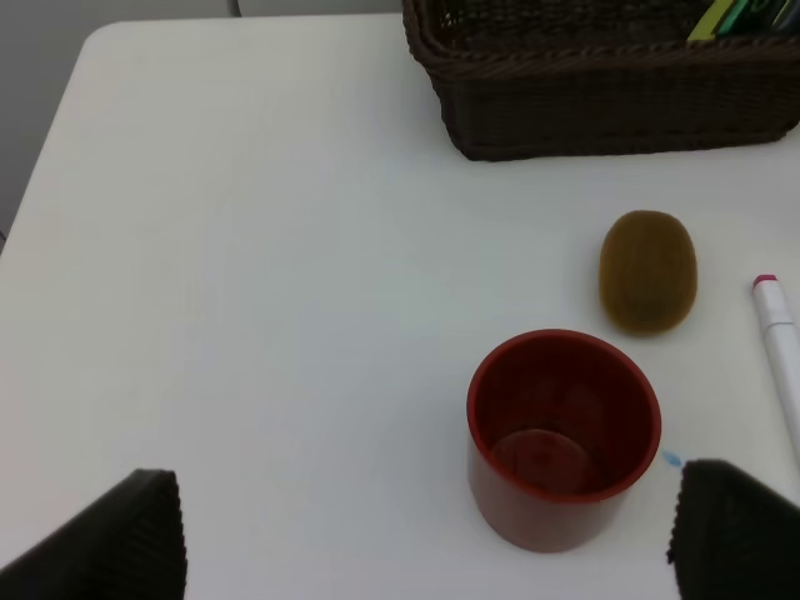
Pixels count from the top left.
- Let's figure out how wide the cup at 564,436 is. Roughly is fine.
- Around 8 cm
